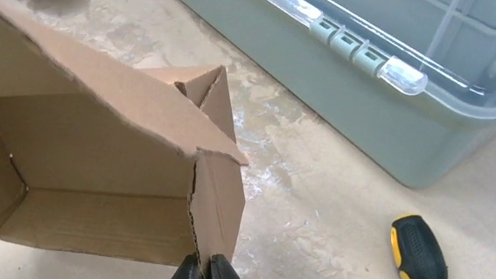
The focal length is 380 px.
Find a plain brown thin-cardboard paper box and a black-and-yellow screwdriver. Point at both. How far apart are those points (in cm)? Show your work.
Plain brown thin-cardboard paper box: pixel (79, 147), depth ~ 24.0 cm
Black-and-yellow screwdriver: pixel (418, 256), depth ~ 24.7 cm
Offset across the image ~ 23.1 cm
Depth offset = 24.7 - 24.0 = 0.7 cm
Straight-line distance = sqrt(offset across the image**2 + depth offset**2) = sqrt(23.1**2 + 0.7**2) = 23.1 cm
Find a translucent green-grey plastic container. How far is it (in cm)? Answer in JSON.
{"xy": [418, 52], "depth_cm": 21.5}
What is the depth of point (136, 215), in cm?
25.0
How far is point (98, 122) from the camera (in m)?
0.218
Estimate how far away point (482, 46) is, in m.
0.189
